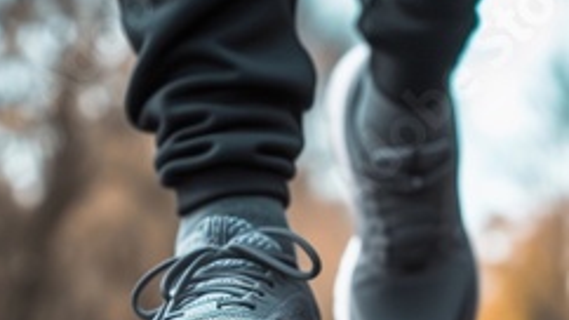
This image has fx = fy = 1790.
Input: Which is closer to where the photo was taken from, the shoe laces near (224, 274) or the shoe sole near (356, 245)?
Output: The shoe laces.
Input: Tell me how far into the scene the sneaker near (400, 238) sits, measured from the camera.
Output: About 43.7 in.
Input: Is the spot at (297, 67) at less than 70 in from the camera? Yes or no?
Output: Yes.
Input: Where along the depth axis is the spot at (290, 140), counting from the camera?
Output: About 35.3 in.
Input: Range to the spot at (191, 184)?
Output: About 35.3 in.
